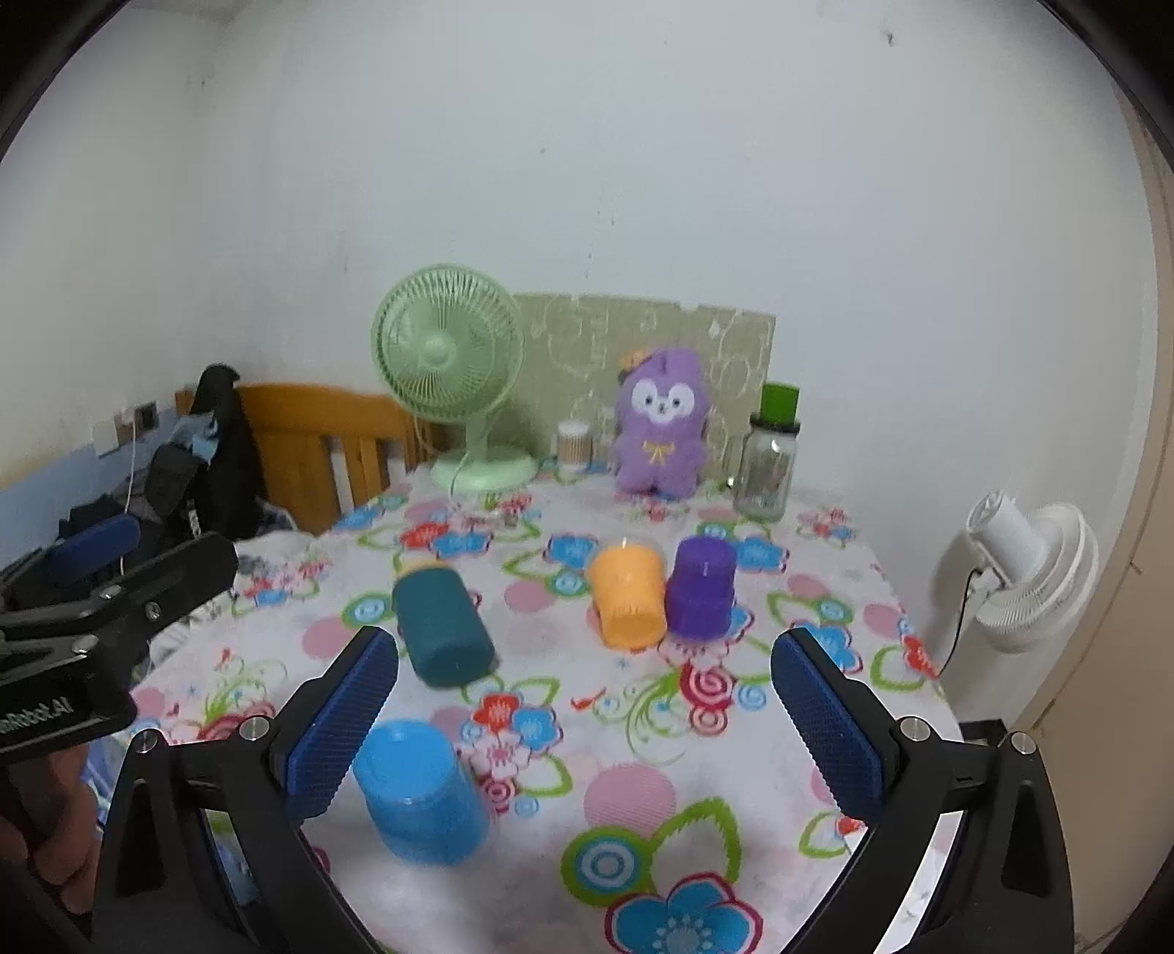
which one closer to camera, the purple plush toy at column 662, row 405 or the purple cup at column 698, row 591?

the purple cup

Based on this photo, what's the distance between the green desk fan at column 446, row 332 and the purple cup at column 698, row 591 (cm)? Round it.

43 centimetres

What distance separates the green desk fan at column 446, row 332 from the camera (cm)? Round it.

52 centimetres

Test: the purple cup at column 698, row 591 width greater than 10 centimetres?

no

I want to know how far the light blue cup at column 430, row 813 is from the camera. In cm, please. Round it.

16 centimetres

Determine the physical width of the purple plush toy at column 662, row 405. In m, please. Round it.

0.13 metres

